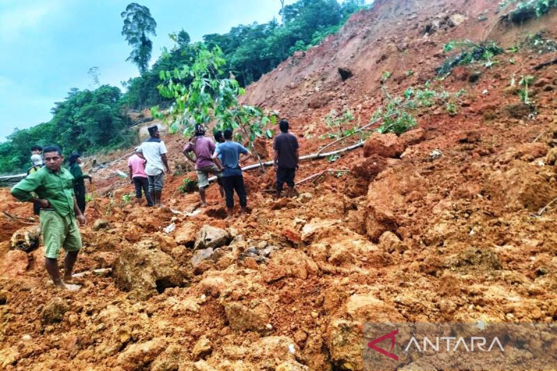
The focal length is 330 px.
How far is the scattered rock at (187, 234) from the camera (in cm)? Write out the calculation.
Edge pixels: (188, 221), (188, 247)
Actual span ≈ 29.7 cm
Span in pixels = 247 − 221 = 26 px
Depth = focal length × actual span ÷ span in pixels = 330 × 29.7 ÷ 26 = 377.0 cm
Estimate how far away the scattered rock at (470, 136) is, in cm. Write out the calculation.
Edge pixels: (458, 137), (480, 136)
Actual span ≈ 31.5 cm
Span in pixels = √((480 − 458)² + (137 − 136)²) = 22 px
Depth = focal length × actual span ÷ span in pixels = 330 × 31.5 ÷ 22 = 472.5 cm
